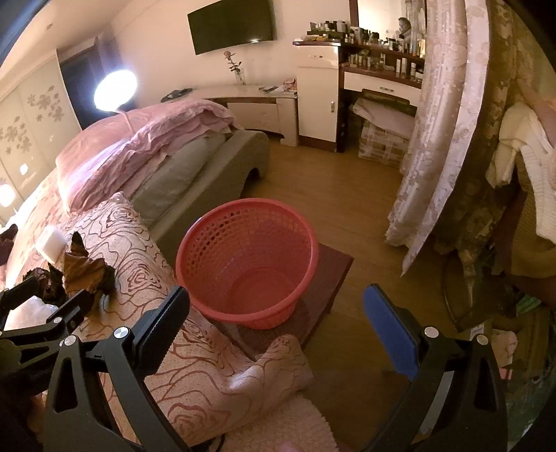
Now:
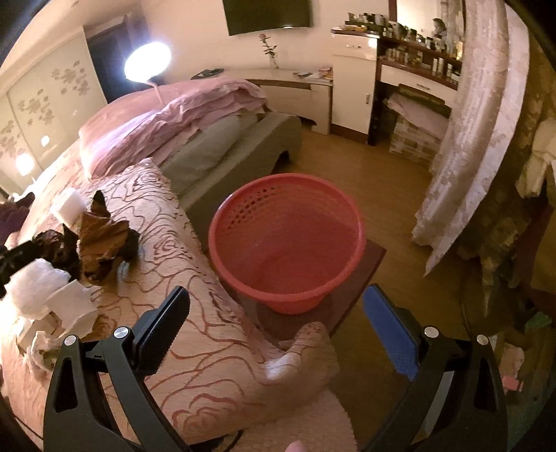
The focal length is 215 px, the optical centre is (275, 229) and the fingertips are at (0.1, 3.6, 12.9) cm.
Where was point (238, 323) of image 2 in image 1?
[205, 342]
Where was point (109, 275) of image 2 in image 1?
[93, 307]
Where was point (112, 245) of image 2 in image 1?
[92, 281]
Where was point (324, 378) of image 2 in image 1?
[289, 387]
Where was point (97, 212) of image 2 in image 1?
[77, 252]
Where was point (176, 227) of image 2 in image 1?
[146, 260]
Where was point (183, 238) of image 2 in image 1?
[153, 269]
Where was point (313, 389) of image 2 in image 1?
[278, 398]
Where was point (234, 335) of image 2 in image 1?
[199, 353]
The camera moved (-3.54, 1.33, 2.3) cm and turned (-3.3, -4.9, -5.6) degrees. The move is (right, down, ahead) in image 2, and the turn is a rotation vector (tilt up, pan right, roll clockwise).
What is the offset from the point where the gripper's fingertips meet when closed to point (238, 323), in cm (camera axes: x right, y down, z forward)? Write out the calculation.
Same point in image 1: (205, 342)
Lens distortion: too large to triangulate
Estimated depth ~ 19.9 cm
Right of the camera ~ -3.8 cm
Down from the camera ~ 9.5 cm
From the fingertips = (right, down, depth) - fingertips = (-3.8, 9.5, 19.9) - (0.1, 3.6, 12.9) = (-3.9, 5.9, 7.0) cm
Between the fingers? no
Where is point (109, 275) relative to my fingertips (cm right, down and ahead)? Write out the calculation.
Same point in image 1: (93, 307)
Lens distortion: too large to triangulate
Estimated depth ~ 17.2 cm
Right of the camera ~ -17.6 cm
Down from the camera ~ 5.0 cm
From the fingertips = (right, down, depth) - fingertips = (-17.6, 5.0, 17.2) - (0.1, 3.6, 12.9) = (-17.7, 1.4, 4.3) cm
Between the fingers? no
